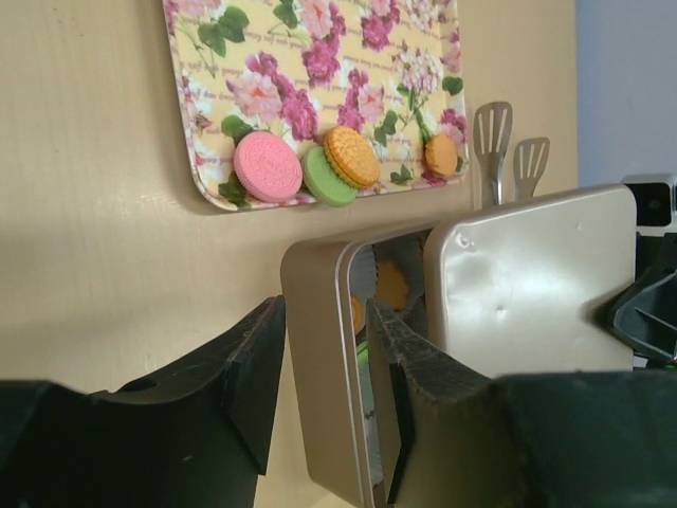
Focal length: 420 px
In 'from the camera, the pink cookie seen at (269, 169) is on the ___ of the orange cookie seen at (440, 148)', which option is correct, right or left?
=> left
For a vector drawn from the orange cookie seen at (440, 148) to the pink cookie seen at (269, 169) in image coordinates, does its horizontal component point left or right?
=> left
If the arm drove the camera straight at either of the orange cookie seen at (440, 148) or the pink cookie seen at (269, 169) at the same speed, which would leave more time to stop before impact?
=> the orange cookie
